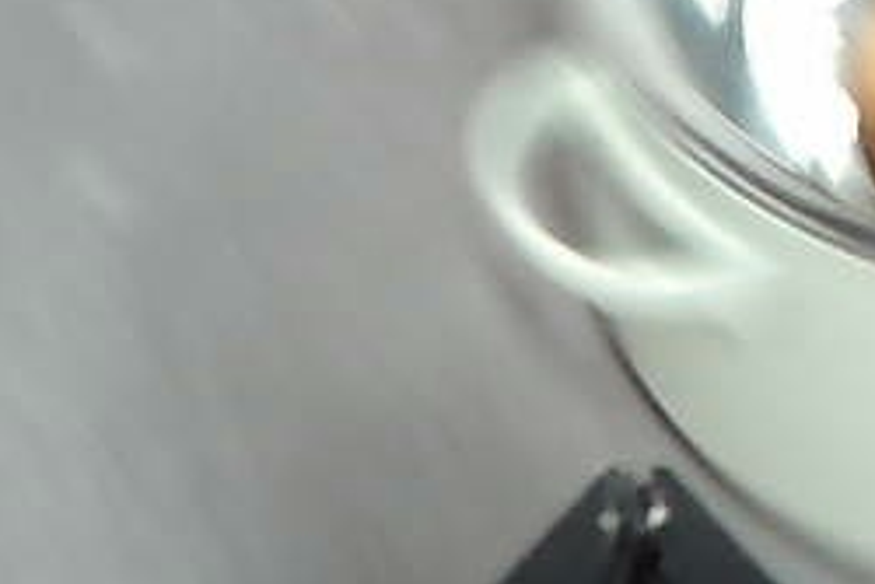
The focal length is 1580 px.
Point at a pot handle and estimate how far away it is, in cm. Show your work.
Location: (551, 103)
Edges: (532, 264), (660, 161)
Span in pixels = sqrt((660 - 532)**2 + (264 - 161)**2) = 164 px
Real span ~ 3.7 cm
Distance from the camera = focal length * real span / span in pixels = 1580 * 3.7 / 164 = 35.6 cm
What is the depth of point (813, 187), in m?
0.317
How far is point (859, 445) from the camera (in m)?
0.346
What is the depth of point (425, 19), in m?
0.574
